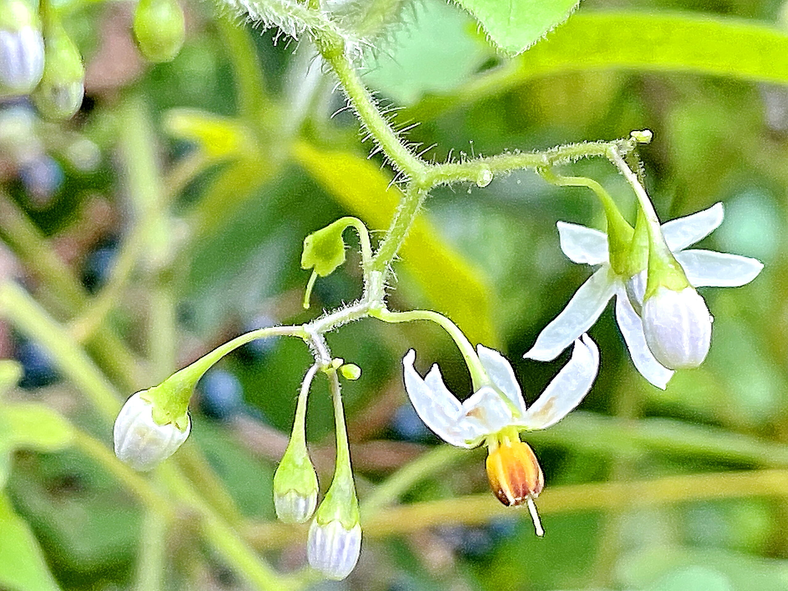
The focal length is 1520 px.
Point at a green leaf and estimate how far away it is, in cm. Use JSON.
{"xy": [418, 243], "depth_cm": 12.2}
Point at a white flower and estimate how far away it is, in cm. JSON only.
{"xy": [636, 286], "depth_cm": 8.8}
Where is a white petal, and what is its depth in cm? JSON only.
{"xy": [639, 343], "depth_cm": 9.3}
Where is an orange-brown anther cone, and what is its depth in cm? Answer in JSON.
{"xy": [514, 472], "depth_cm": 8.8}
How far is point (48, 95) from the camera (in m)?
0.087
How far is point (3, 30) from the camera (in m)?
0.083
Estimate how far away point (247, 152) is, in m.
0.129
